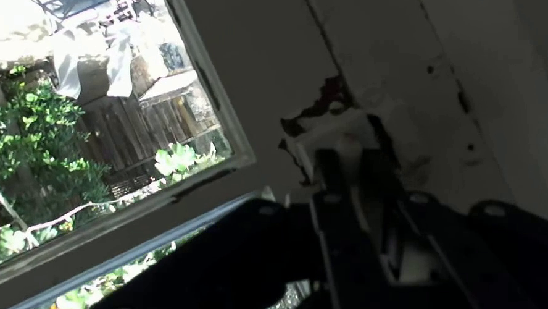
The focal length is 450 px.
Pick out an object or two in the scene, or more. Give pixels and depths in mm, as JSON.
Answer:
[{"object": "pale latch", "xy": [350, 140], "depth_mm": 178}]

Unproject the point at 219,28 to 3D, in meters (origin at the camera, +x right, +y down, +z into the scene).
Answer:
(-0.023, -0.052, 0.185)

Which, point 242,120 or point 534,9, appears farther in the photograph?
point 242,120

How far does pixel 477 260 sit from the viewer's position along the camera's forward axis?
0.096m

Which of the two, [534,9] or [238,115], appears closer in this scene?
[534,9]

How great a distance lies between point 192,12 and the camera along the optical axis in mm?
184

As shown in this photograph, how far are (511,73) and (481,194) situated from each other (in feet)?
0.183

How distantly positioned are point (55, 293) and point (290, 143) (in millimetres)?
114

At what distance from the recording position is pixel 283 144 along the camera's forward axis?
189mm

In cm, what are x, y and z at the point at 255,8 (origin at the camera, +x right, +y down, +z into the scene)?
(-0.8, -6.1, 18.7)

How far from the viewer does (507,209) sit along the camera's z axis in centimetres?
12.2

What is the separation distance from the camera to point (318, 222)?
0.378 ft

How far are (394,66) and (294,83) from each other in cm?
4.5

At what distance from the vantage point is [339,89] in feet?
0.631

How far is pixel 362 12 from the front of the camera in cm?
19.5

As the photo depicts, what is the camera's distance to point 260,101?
0.617 ft

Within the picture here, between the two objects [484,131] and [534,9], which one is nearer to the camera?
[534,9]

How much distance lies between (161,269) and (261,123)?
9.9 centimetres
